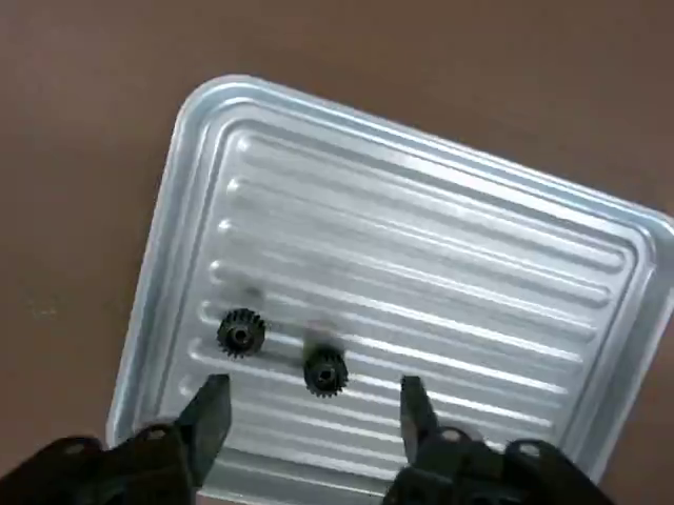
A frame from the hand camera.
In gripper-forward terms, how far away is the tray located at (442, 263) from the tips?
2.1 inches.

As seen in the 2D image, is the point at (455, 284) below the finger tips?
No.

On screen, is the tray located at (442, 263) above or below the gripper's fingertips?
Above.

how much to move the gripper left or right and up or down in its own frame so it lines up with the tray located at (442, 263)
Right: 2.3 inches / up: 1.6 inches.

